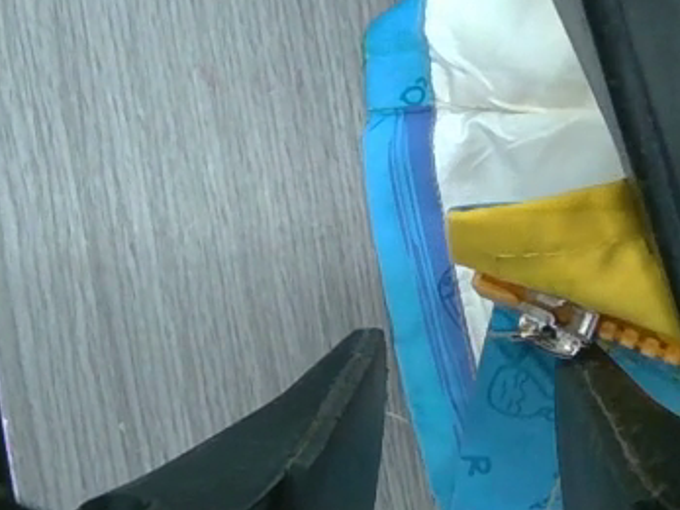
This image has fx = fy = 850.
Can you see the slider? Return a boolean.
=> True
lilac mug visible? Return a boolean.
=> False
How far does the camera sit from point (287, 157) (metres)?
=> 0.250 m
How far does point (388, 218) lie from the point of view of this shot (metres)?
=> 0.243 m
